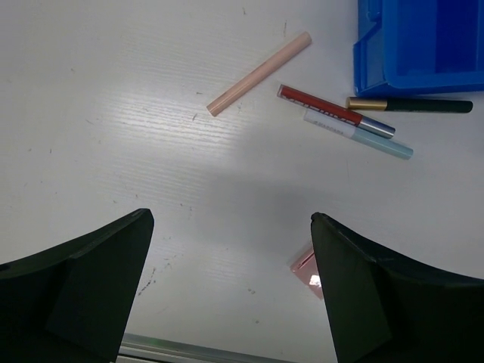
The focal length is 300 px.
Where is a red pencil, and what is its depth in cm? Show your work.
Pixel: (295, 96)
Opposite edges: (279, 90), (393, 133)
Size in the image = √((393 - 279)² + (133 - 90)²) = 122 px
Actual size ≈ 13.1 cm
Depth = focal length × actual size / size in the image = 300 × 13.1 / 122 = 32.2 cm
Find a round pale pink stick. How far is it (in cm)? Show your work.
Pixel: (303, 41)
Opposite edges: (210, 111), (309, 36)
Size in the image = √((309 - 210)² + (111 - 36)²) = 124 px
Actual size ≈ 12.9 cm
Depth = focal length × actual size / size in the image = 300 × 12.9 / 124 = 31.2 cm
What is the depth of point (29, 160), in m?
0.33
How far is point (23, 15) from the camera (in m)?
0.31
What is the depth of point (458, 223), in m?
0.34
